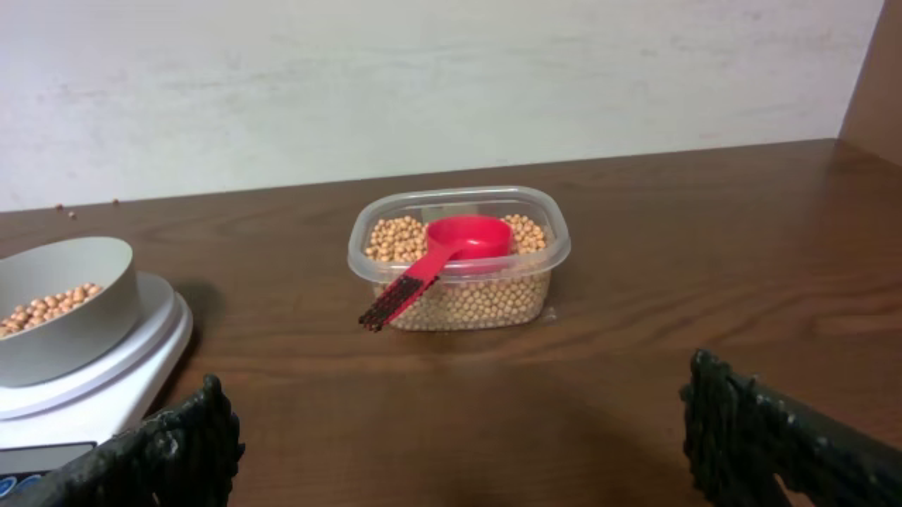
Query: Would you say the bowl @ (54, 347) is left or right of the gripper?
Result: Left.
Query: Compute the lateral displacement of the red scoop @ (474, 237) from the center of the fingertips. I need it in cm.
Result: 1.9cm right.
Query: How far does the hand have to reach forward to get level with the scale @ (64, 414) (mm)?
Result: About 141mm.
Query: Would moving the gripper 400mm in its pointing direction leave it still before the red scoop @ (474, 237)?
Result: No.
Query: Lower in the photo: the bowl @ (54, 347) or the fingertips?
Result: The fingertips.
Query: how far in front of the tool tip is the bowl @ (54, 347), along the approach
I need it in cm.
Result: About 15.0cm.
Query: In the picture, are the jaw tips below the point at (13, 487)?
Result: No.
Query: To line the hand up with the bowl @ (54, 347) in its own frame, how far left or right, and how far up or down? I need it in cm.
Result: 23.7cm left, 9.4cm down.
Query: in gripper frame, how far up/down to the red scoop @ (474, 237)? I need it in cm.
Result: 6.3cm down.
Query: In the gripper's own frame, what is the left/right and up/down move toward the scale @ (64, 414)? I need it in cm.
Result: 24.0cm left, 13.9cm down.
